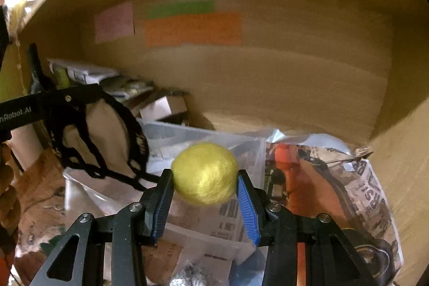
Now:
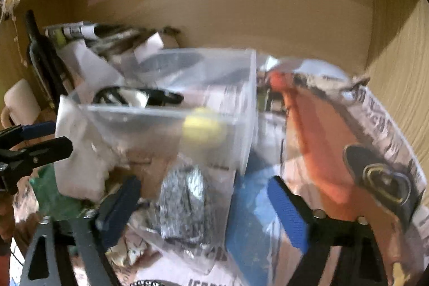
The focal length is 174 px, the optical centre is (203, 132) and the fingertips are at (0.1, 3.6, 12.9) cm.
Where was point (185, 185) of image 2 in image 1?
[190, 285]
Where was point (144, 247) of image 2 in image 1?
out of view
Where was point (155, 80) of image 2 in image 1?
[160, 148]
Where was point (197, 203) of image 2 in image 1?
out of view
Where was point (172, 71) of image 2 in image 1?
[178, 141]
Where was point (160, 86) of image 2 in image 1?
[166, 158]
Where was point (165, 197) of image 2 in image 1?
out of view
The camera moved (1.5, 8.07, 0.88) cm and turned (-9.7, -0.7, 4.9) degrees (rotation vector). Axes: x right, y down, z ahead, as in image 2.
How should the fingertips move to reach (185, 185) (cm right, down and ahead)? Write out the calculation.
In image 1: (190, 285)
Lens distortion: too large to triangulate
Estimated depth ≈ 12.8 cm
Right of the camera = (x - centre x) * depth / focal length = (185 - 203) * 12.8 / 174 = -1.3 cm
Down from the camera = (y - centre y) * depth / focal length = (185 - 132) * 12.8 / 174 = 3.9 cm
Offset = (right, down, depth) - fingertips = (-1.3, 3.9, 12.8) - (0.1, 3.6, 12.9) = (-1.4, 0.3, -0.1) cm
Is that point where the fingertips would close? yes
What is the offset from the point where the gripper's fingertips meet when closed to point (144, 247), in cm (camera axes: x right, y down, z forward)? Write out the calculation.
In image 1: out of view, so can't triangulate
Estimated depth ≈ 11.1 cm
Right of the camera ≈ -4.8 cm
Down from the camera ≈ 9.2 cm
Offset = (right, down, depth) - fingertips = (-4.8, 9.2, 11.1) - (0.1, 3.6, 12.9) = (-4.9, 5.6, -1.8) cm
Is that point where the fingertips would close? no
